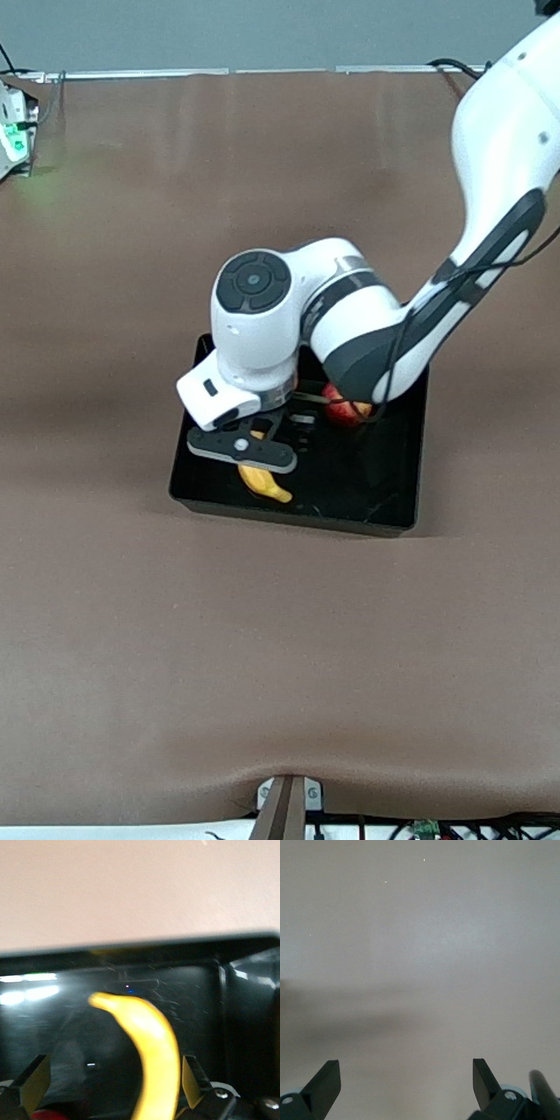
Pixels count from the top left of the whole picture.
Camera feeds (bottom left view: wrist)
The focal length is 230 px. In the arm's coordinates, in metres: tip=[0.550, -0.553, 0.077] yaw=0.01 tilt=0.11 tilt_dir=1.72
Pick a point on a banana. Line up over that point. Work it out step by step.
Banana: at (149, 1044)
Spot straight below the gripper: (122, 1041)
Error right in the image ≈ 0.026 m
Error up in the image ≈ 0.009 m
Image right, in the arm's axes = (cos(yaw), sin(yaw)) = (cos(0.01), sin(0.01)) = (1.000, 0.010)
Image up, in the arm's axes = (-sin(yaw), cos(yaw)) = (-0.010, 1.000)
Move = error right × image right + error up × image up = 0.026 × (1.000, 0.010) + 0.009 × (-0.010, 1.000) = (0.026, 0.009) m
Goal = tip + move = (0.550, -0.553) + (0.026, 0.009) = (0.576, -0.544) m
Distance to move = √(0.026² + 0.009²) = 0.028 m
Lined up already (within 0.02 m)? 0.028 ≥ 0.02, so no
